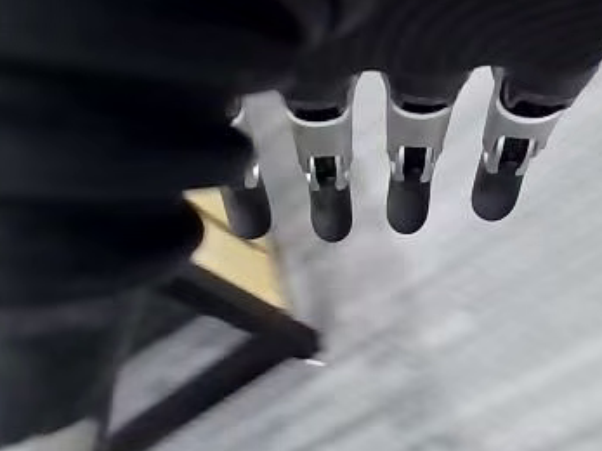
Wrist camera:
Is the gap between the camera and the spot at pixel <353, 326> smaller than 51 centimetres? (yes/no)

no

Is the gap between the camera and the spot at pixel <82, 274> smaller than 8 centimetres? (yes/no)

yes

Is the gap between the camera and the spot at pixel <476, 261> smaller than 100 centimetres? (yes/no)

yes

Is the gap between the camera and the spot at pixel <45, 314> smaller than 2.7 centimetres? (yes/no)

no

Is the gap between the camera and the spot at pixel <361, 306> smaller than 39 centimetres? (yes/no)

no

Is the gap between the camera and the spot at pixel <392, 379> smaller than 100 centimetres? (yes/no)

yes

